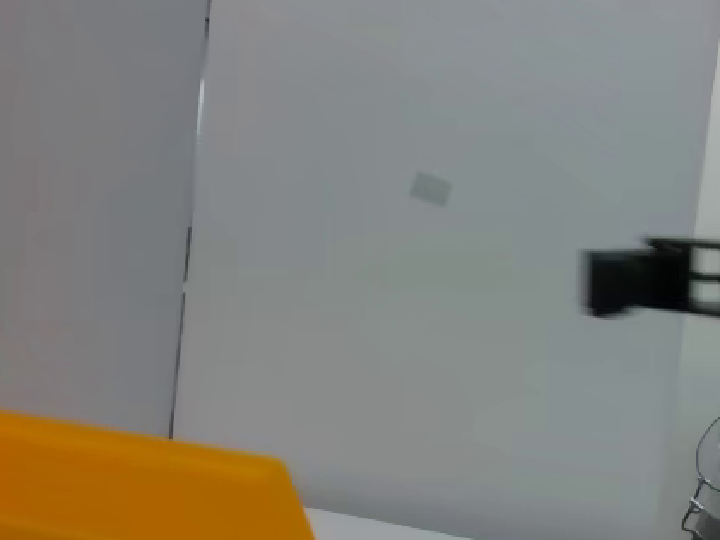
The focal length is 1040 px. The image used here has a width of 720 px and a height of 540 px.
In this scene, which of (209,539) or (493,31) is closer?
(209,539)

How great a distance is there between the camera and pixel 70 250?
0.709m

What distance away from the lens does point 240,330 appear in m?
0.862

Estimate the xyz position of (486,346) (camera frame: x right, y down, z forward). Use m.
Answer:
(0.100, 0.060, 0.815)

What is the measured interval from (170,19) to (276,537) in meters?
0.467

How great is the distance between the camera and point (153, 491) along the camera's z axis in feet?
1.618

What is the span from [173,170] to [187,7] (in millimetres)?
127

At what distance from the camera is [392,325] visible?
0.832 m

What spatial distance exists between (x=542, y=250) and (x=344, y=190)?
0.165 m

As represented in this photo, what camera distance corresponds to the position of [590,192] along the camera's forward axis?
0.794 m

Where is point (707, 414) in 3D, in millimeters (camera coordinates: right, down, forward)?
(854, 356, 2545)

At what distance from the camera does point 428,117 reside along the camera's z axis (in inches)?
32.38

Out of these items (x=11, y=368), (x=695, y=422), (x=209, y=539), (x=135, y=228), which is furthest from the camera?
(x=695, y=422)

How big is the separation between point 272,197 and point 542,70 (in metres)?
0.237

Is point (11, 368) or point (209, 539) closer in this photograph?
point (209, 539)

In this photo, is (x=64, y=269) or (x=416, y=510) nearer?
(x=64, y=269)

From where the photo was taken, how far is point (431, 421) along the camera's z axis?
0.827 meters

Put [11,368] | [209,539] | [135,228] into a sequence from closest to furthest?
[209,539] → [11,368] → [135,228]

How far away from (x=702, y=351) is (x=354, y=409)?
1.905 meters

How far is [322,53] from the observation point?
33.13 inches

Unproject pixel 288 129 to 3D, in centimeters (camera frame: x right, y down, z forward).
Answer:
(-5.8, -11.4, 84.9)

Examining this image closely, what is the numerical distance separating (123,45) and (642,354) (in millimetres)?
443

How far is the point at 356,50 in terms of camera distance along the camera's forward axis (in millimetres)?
835
